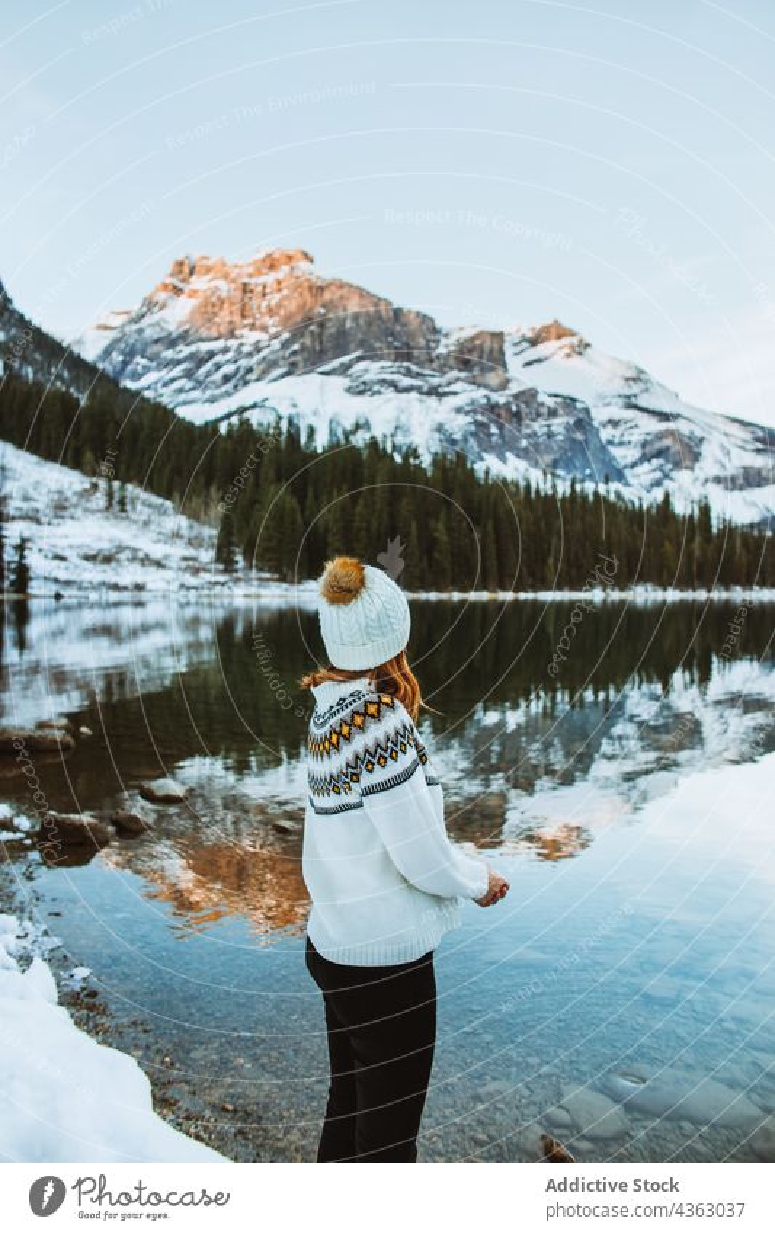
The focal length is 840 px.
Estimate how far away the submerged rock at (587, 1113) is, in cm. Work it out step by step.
Endpoints: (549, 1109), (624, 1134)
True size ≈ 30.0 cm
Apparent size = √((624 − 549)² + (1134 − 1109)²) = 79 px
Depth = focal length × true size ÷ apparent size = 840 × 30.0 ÷ 79 = 319.0 cm
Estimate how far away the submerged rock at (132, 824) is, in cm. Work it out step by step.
Endpoints: (109, 822), (149, 829)
True size ≈ 32.2 cm
Apparent size = √((149 − 109)² + (829 − 822)²) = 41 px
Depth = focal length × true size ÷ apparent size = 840 × 32.2 ÷ 41 = 659.7 cm
